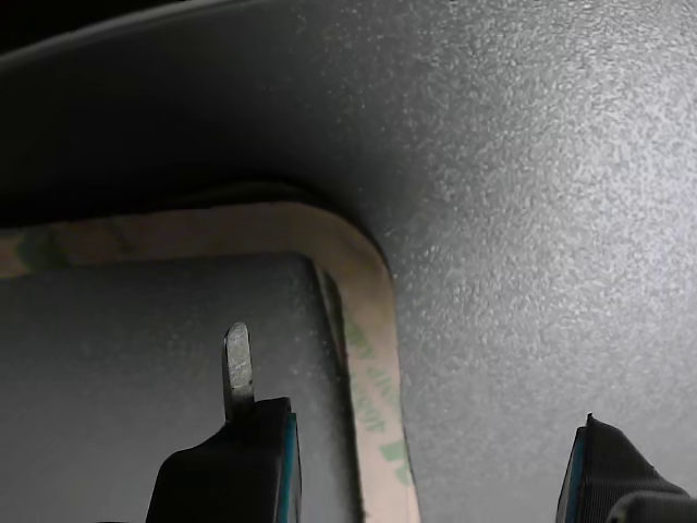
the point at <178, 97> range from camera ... 147 mm
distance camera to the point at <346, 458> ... 188 mm
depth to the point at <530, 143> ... 151 mm
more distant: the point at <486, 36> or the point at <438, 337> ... The point at <438, 337>
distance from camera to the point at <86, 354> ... 177 mm
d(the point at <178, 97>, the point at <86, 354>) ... 71 mm
